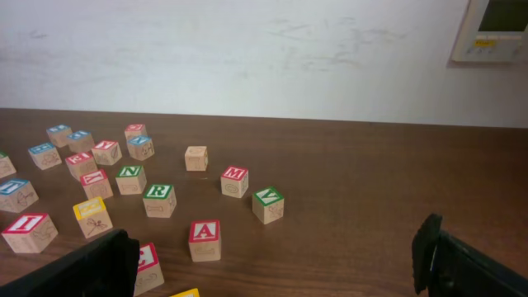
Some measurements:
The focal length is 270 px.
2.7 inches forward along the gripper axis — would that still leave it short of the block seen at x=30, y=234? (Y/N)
Y
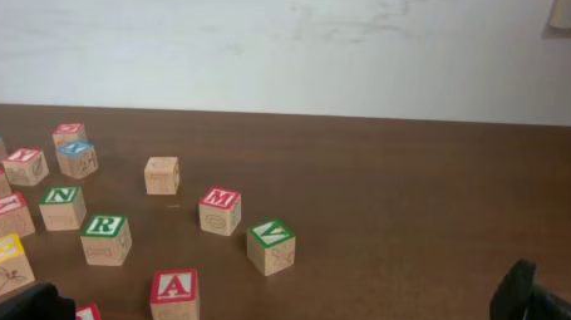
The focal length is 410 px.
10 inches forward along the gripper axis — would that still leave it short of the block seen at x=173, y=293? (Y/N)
N
